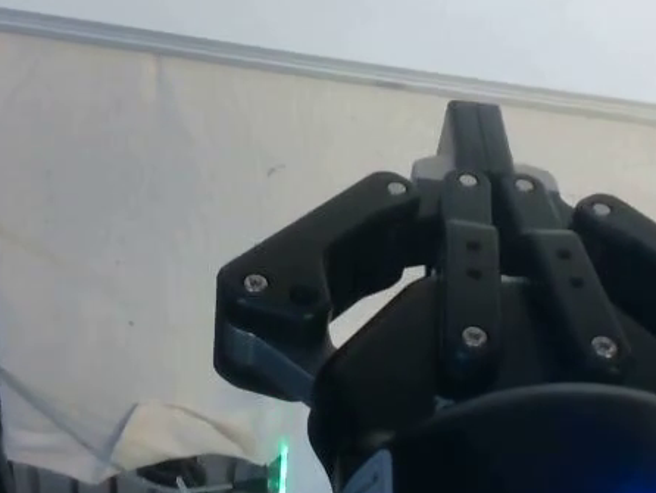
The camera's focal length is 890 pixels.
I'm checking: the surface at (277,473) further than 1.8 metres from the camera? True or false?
false
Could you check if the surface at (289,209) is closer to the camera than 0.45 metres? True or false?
false
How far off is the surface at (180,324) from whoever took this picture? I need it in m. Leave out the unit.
0.784
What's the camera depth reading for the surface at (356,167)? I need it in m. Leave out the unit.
0.659
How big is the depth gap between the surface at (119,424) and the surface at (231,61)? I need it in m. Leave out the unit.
0.282
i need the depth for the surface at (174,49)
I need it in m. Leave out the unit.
0.590
